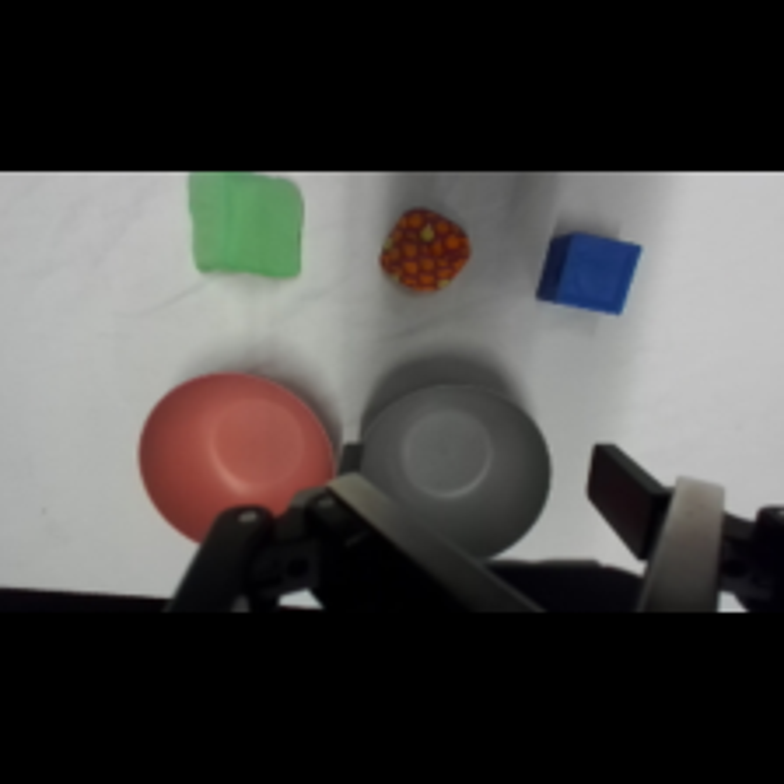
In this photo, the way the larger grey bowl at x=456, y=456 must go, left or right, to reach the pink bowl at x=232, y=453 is left.
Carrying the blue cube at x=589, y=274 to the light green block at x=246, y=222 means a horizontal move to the left in the frame.
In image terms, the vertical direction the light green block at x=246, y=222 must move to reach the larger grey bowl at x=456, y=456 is down.
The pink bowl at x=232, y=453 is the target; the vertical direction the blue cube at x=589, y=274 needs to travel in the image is down.
